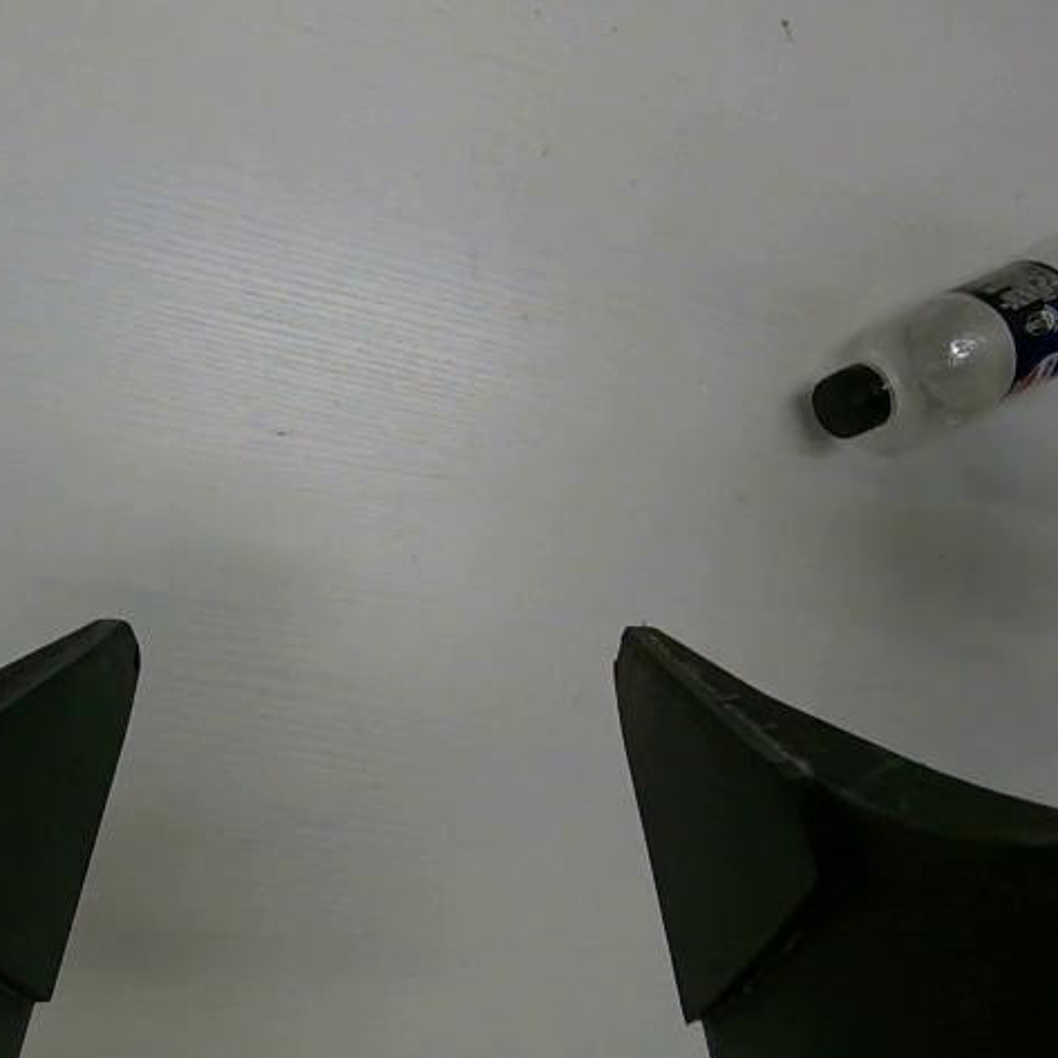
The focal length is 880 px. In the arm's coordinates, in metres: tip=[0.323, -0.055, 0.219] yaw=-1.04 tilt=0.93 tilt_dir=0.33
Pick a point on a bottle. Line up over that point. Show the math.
Bottle: at (980, 347)
Spot straight below the gripper: (259, 598)
Gap right in the image: about 0.297 m
Gap up in the image: about 0.106 m
Image right, in the arm's axes = (cos(yaw), sin(yaw)) = (cos(-1.04), sin(-1.04)) = (0.506, -0.862)
Image up, in the arm's axes = (-sin(yaw), cos(yaw)) = (0.862, 0.506)
Move = gap right * image right + gap up * image up = 0.297 * (0.506, -0.862) + 0.106 * (0.862, 0.506) = (0.242, -0.202) m
Goal = tip + move = (0.323, -0.055) + (0.242, -0.202) = (0.565, -0.257) m
Distance to move = sqrt(0.242^2 + (-0.202)^2) = 0.315 m
Lined up before the move (within 0.02 m)? 0.315 >= 0.02, so no
